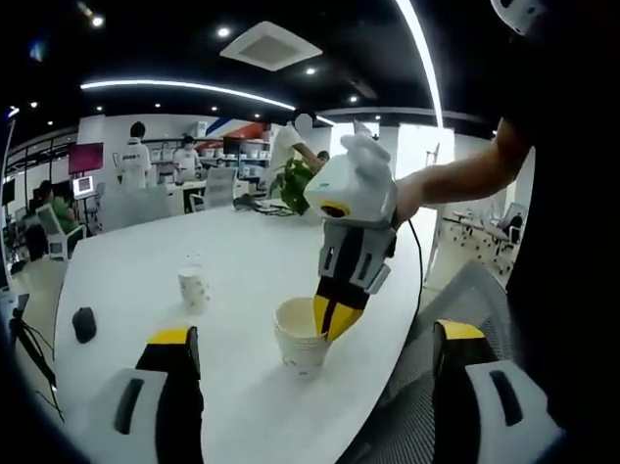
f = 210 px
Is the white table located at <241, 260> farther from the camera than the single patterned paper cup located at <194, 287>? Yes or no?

yes

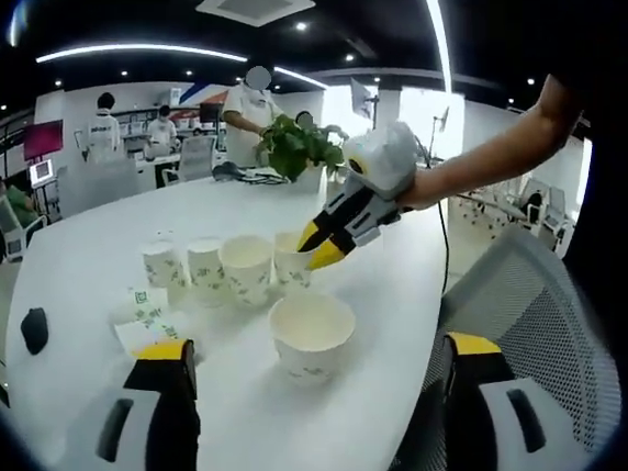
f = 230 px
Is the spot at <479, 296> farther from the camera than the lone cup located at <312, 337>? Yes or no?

yes

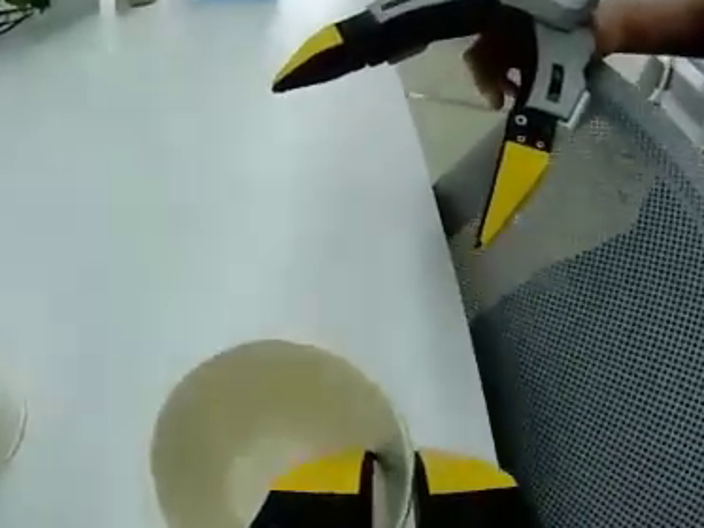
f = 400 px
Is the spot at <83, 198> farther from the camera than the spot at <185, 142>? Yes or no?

no

